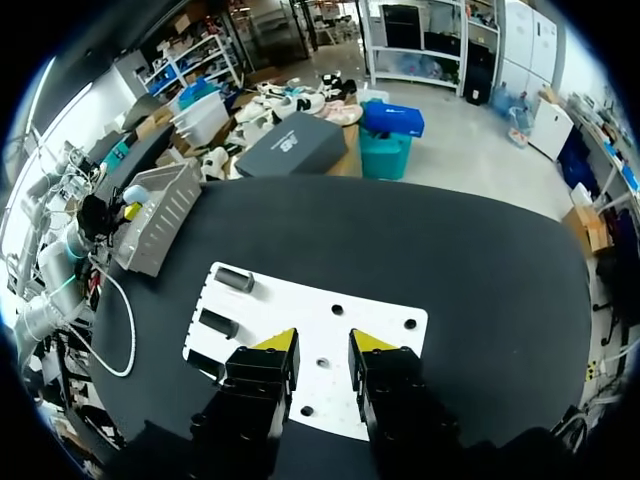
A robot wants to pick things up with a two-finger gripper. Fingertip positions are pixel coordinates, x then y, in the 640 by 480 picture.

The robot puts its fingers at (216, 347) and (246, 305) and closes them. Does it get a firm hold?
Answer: Yes

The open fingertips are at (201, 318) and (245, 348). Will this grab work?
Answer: Yes

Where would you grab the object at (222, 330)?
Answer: [[219, 339], [230, 309]]

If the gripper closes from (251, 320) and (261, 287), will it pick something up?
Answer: No

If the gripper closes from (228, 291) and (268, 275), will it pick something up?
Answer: No

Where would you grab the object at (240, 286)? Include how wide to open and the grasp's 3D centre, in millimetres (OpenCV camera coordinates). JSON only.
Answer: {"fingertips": [[233, 297], [243, 267]], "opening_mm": 43, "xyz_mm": [-113, 41, 259]}

